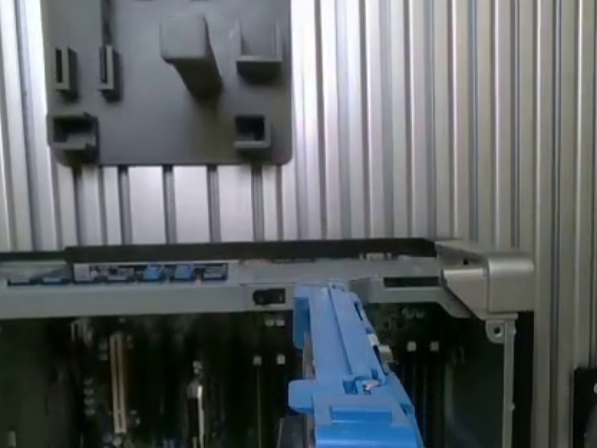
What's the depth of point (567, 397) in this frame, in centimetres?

55.3cm

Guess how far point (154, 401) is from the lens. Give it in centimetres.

49.3cm

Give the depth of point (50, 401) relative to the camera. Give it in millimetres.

432mm

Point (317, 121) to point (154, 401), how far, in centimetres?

28.8cm

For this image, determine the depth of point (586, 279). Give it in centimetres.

54.3cm

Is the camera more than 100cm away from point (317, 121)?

no

